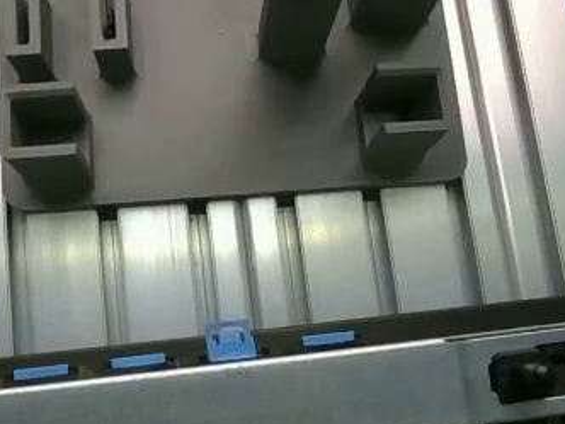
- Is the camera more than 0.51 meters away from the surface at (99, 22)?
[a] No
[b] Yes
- [a]
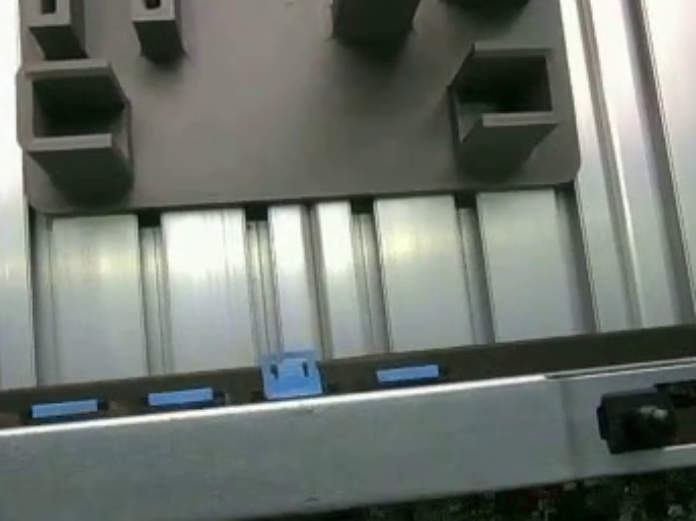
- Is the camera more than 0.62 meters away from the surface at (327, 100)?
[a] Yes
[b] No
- [b]
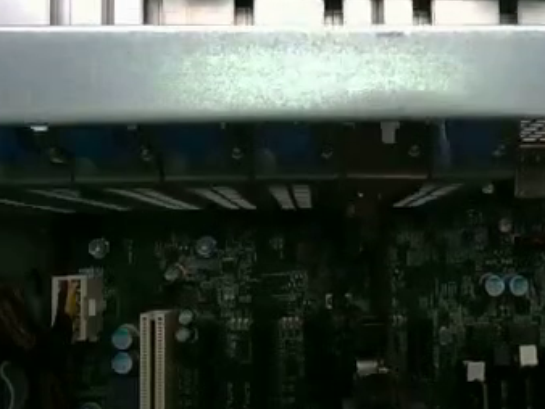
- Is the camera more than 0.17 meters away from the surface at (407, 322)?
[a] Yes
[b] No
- [a]
